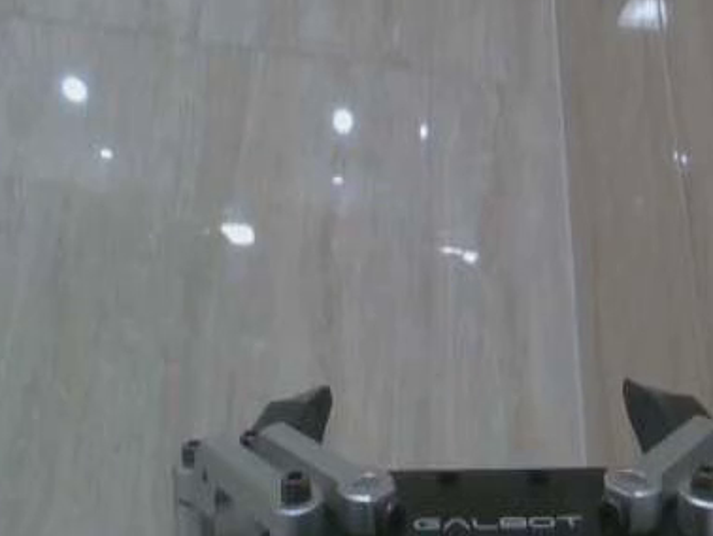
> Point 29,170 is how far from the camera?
737 mm
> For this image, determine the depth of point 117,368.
686 mm
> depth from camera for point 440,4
827 mm
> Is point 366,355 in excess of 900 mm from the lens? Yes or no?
No
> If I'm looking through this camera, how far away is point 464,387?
687 mm
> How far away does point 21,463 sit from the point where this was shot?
654 mm
